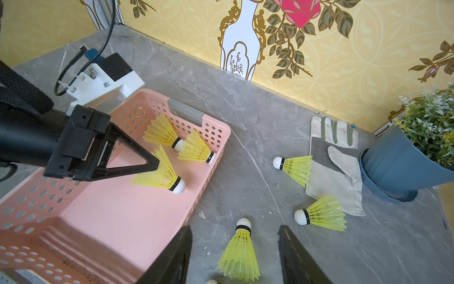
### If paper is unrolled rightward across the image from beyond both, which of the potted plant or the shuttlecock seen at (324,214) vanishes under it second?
the potted plant

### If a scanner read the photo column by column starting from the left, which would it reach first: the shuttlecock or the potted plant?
the shuttlecock

